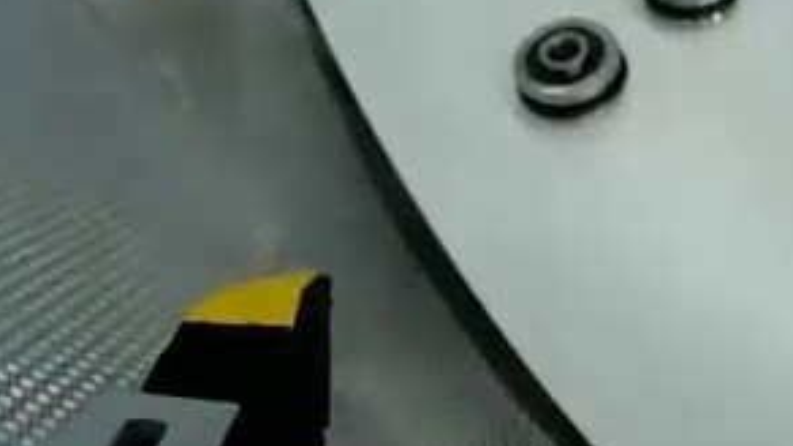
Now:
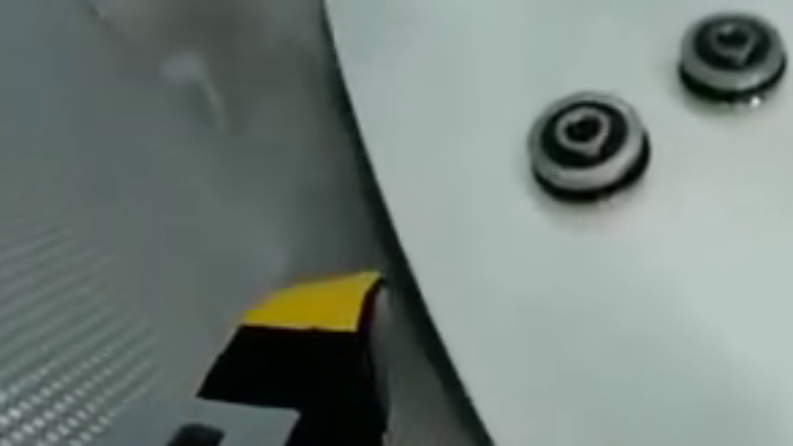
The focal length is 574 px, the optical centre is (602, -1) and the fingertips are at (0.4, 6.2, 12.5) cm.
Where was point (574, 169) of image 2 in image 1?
[557, 87]
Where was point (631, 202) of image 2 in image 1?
[613, 116]
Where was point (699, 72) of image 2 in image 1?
out of view
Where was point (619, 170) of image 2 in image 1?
[600, 85]
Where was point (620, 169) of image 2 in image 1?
[600, 85]
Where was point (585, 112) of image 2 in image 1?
[565, 36]
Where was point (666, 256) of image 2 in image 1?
[650, 174]
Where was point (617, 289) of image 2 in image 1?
[609, 207]
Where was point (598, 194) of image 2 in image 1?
[581, 108]
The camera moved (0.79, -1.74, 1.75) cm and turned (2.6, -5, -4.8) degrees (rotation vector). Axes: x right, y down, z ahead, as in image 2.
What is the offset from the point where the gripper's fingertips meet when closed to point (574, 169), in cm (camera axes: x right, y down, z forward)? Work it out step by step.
In image 1: (557, 87)
Lens distortion: too large to triangulate
Depth by eye: about 18.9 cm
Right of the camera: about -1.0 cm
Down from the camera: about 5.8 cm
From the fingertips = (right, down, depth) - fingertips = (-1.0, 5.8, 18.9) - (0.4, 6.2, 12.5) = (-1.4, -0.4, 6.4) cm
Between the fingers? no
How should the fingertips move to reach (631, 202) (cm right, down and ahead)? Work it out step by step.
In image 1: (613, 116)
Lens distortion: too large to triangulate
Depth by eye: about 19.6 cm
Right of the camera: about 1.0 cm
Down from the camera: about 7.3 cm
From the fingertips = (right, down, depth) - fingertips = (1.0, 7.3, 19.6) - (0.4, 6.2, 12.5) = (0.6, 1.1, 7.1) cm
Between the fingers? no
